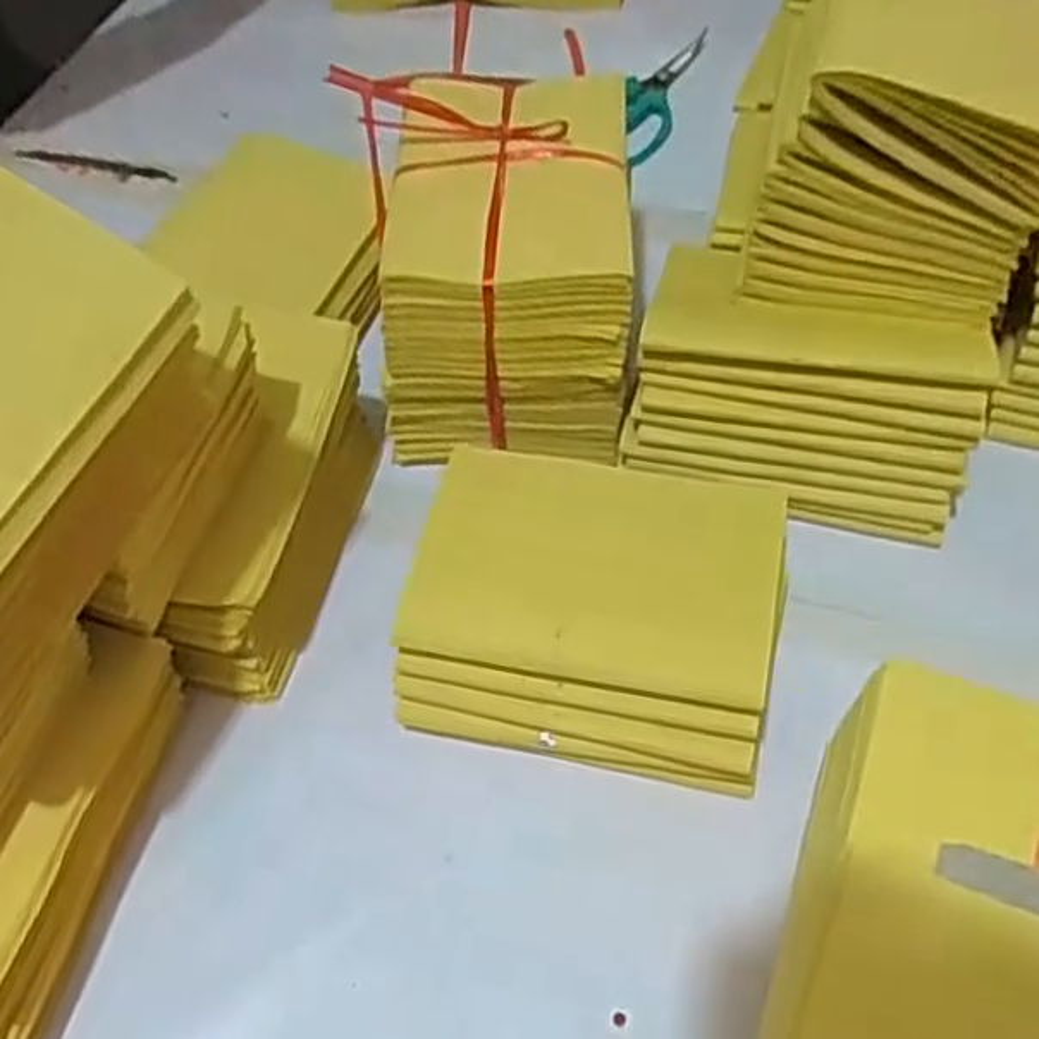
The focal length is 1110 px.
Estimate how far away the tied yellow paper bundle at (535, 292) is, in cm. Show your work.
Edges: (530, 81), (535, 454)
Real size ≈ 20.1 cm
Apparent size = √((535 - 530)² + (454 - 81)²) = 373 px
Depth = focal length × real size / apparent size = 1110 × 20.1 / 373 = 59.8 cm
